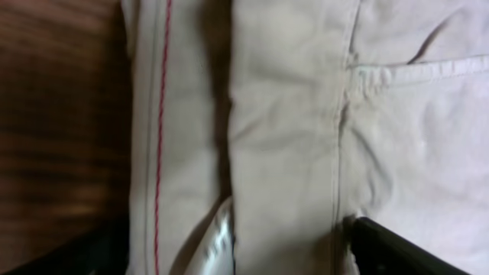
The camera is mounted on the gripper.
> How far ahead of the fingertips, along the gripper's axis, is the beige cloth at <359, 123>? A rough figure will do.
Approx. 3 cm.
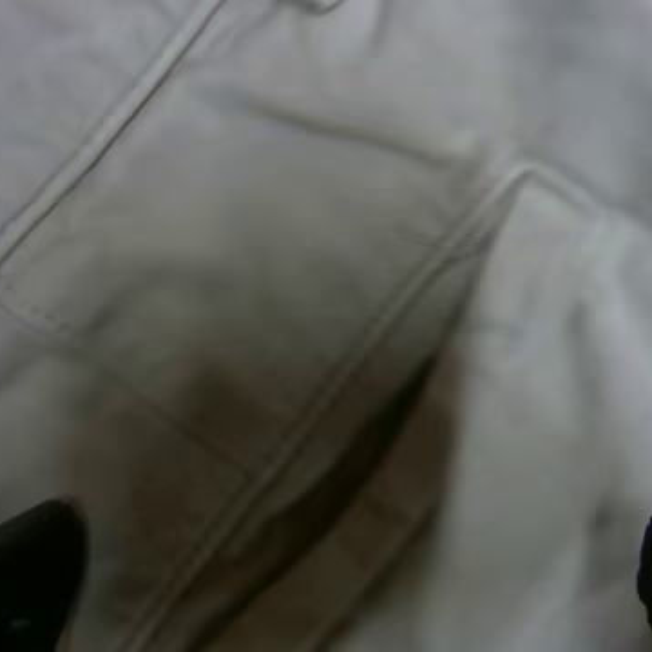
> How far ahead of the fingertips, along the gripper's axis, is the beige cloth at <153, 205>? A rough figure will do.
Approx. 4 cm.
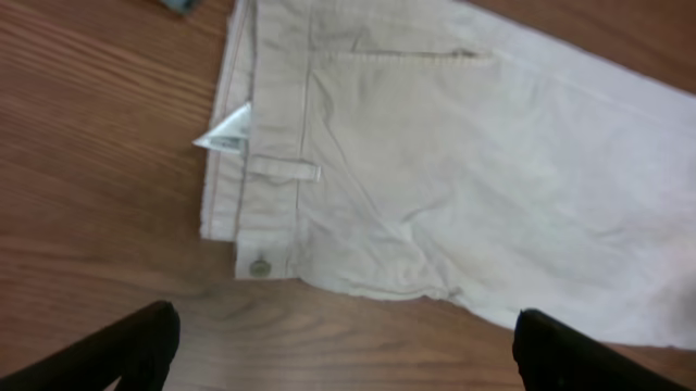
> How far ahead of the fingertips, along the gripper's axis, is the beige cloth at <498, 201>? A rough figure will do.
Approx. 24 cm.
